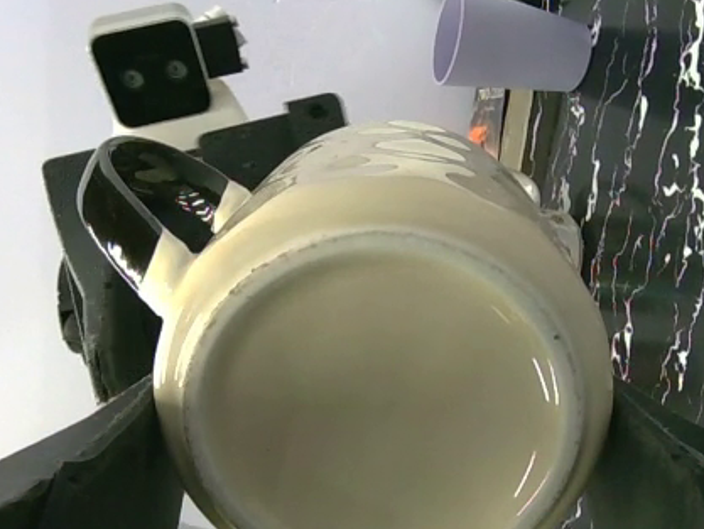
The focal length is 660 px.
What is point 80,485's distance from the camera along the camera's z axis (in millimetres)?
85

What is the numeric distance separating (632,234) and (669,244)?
48 mm

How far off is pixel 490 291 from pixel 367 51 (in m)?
0.779

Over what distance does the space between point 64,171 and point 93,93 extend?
23.41 inches

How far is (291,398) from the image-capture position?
0.112 meters

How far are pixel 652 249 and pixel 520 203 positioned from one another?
392mm

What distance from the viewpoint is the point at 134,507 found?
0.096 metres

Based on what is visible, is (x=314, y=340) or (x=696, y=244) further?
(x=696, y=244)

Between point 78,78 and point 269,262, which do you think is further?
point 78,78

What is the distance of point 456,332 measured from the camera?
0.106 m

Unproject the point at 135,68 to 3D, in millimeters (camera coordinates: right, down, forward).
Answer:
(-88, -80, 279)

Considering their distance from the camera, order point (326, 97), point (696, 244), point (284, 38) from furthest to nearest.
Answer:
point (284, 38) → point (696, 244) → point (326, 97)

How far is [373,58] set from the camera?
83.6 centimetres

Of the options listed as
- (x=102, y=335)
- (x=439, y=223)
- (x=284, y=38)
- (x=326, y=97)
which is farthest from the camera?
(x=284, y=38)

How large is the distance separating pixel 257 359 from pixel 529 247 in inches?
1.89

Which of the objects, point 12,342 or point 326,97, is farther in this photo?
point 12,342

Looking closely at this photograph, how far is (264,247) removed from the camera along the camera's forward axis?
0.104 m

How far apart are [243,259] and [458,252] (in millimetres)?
34

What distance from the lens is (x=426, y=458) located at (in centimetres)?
11.4

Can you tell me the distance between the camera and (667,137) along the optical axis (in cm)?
45.7

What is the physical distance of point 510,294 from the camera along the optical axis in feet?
0.335

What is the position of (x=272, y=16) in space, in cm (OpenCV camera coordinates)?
(-9.4, -29.8, 81.4)

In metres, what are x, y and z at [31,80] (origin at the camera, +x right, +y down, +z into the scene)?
(-0.366, -0.210, 0.787)
